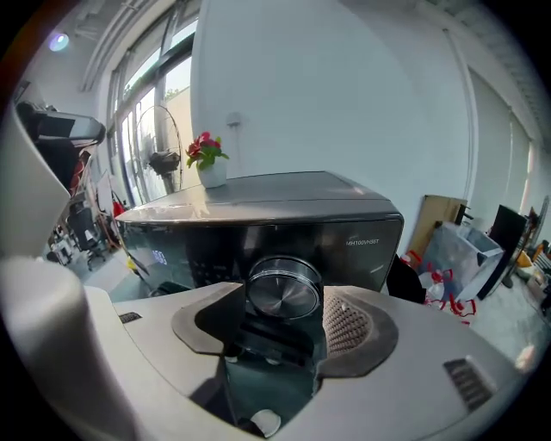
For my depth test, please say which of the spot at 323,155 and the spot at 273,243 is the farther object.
The spot at 323,155
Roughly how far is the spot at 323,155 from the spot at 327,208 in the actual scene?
Around 77.1 cm
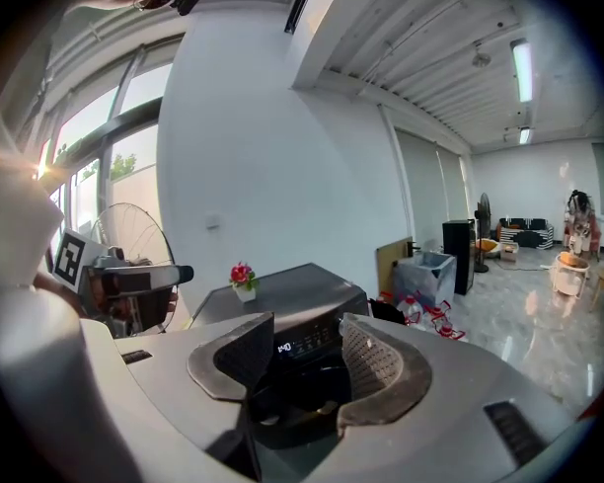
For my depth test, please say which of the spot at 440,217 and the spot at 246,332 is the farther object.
The spot at 440,217
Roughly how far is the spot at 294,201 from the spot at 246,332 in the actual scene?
Around 112.1 cm
